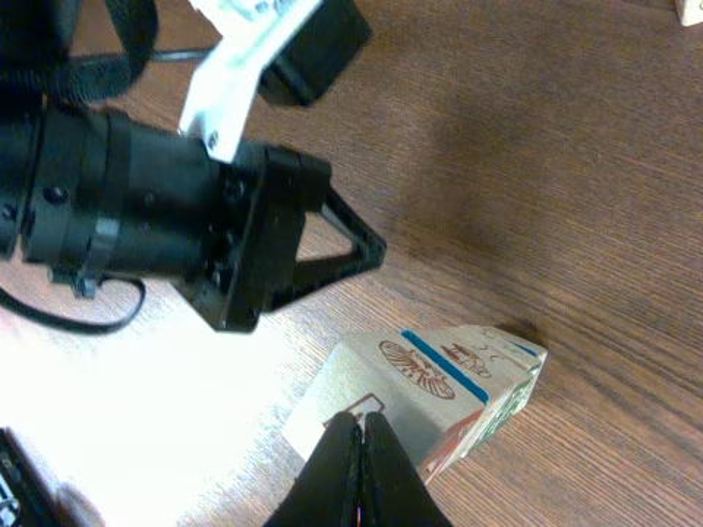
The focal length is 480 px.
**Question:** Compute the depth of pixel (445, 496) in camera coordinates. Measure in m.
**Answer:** 0.239 m

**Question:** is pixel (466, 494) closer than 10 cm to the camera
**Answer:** no

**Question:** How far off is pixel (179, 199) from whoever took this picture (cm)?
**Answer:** 16.4 cm

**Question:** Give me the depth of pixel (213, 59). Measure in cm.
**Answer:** 19.0 cm

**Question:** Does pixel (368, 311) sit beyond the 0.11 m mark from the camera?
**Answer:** yes

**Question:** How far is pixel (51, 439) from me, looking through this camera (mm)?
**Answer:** 416 mm

